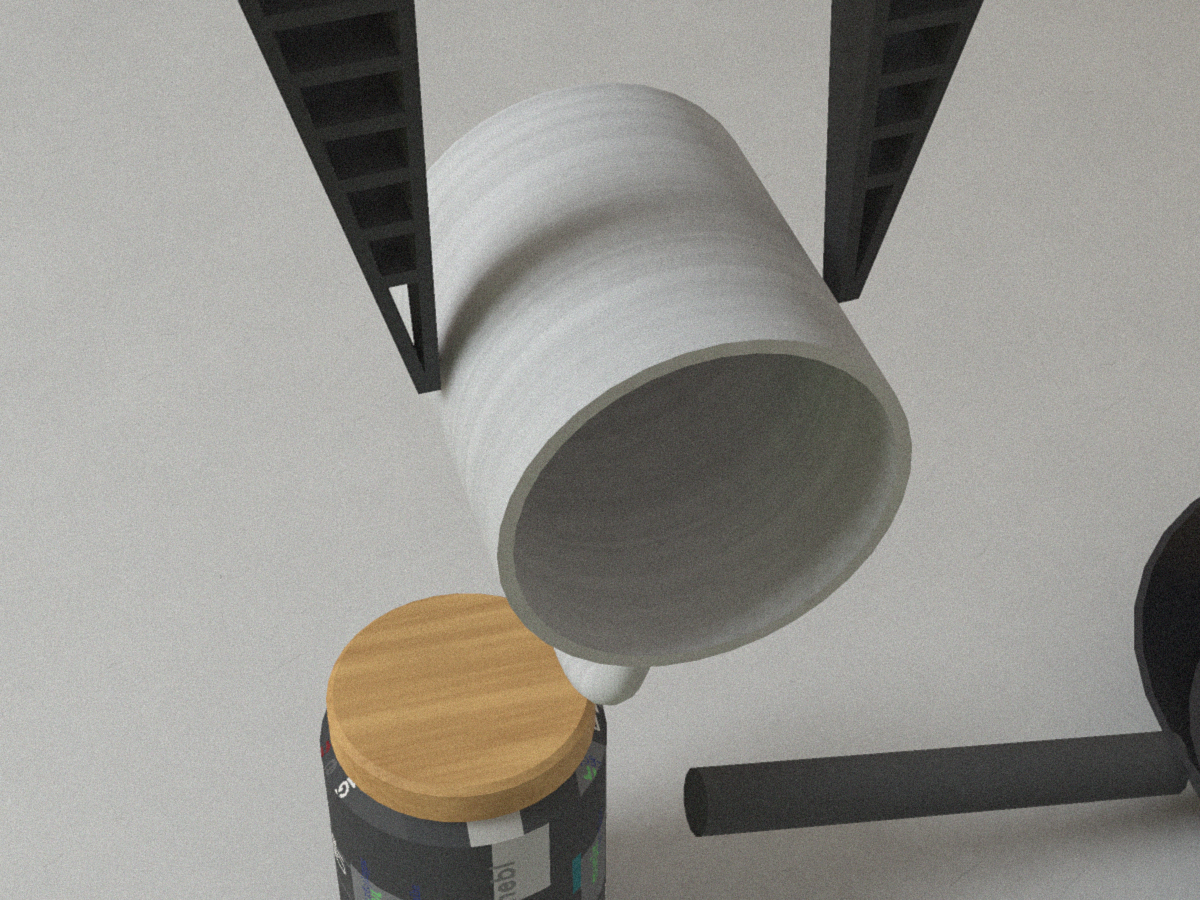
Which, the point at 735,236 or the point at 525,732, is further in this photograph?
the point at 525,732

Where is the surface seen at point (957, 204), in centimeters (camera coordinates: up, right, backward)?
(11.7, 17.1, -100.9)

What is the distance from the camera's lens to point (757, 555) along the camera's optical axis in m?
0.420

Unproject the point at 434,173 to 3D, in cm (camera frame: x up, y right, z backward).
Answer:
(5.4, -3.2, -41.4)

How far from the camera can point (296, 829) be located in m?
0.734

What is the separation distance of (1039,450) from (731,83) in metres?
0.303

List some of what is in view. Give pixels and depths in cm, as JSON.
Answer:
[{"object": "jar", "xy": [462, 760], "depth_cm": 58.3}]

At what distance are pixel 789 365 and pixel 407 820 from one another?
0.218 metres

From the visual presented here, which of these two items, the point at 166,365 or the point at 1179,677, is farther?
the point at 166,365

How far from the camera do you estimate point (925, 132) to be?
0.384m

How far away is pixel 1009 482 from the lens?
0.865 metres

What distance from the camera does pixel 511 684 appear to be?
60.3 cm

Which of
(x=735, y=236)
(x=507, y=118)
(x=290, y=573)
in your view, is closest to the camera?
(x=735, y=236)

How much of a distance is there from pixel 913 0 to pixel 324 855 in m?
0.445

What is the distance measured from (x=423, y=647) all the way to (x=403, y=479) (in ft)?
0.846

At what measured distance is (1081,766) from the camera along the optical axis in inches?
27.25

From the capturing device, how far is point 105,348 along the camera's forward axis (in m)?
0.928

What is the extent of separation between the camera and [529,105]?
0.410 metres
